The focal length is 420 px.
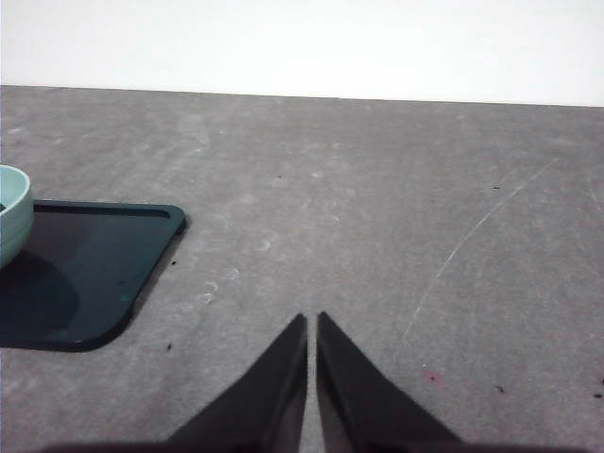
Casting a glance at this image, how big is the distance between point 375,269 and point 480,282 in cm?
7.8

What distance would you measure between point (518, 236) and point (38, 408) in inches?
14.33

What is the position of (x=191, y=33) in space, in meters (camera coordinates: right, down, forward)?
(-0.180, -0.293, 0.652)

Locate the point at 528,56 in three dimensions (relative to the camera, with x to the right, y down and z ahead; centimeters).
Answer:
(32.1, -24.7, 62.5)

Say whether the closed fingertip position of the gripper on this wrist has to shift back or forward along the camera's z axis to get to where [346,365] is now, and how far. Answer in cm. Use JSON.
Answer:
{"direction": "back", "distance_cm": 3.3}

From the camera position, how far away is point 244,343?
26.7cm

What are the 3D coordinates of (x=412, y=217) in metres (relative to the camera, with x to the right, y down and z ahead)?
(0.095, -0.007, 0.390)

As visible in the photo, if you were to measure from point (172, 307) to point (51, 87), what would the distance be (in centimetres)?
60.7

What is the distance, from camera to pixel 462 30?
0.62 meters

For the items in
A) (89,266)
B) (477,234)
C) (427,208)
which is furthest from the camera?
(427,208)

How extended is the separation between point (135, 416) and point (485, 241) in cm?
28.9

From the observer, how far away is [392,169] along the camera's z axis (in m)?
0.47

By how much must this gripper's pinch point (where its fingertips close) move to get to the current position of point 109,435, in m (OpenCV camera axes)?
(-0.102, 0.077, 0.094)

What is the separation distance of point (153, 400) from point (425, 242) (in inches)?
9.29

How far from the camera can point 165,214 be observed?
0.38 m

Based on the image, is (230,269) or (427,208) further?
(427,208)

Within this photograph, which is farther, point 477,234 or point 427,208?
point 427,208

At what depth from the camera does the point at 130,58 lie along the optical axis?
680mm

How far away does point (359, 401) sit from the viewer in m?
0.08

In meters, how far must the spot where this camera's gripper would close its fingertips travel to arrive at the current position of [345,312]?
0.17

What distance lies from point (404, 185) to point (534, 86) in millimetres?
359

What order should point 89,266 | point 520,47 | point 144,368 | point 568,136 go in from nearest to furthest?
point 144,368 → point 89,266 → point 568,136 → point 520,47

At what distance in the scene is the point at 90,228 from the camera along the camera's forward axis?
14.34 inches

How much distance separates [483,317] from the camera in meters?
0.29

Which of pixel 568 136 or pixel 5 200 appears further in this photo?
pixel 568 136

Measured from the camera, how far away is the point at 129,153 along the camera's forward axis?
501 millimetres

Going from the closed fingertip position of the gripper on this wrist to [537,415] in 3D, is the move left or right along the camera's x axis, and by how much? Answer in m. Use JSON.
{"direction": "right", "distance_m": 0.120}
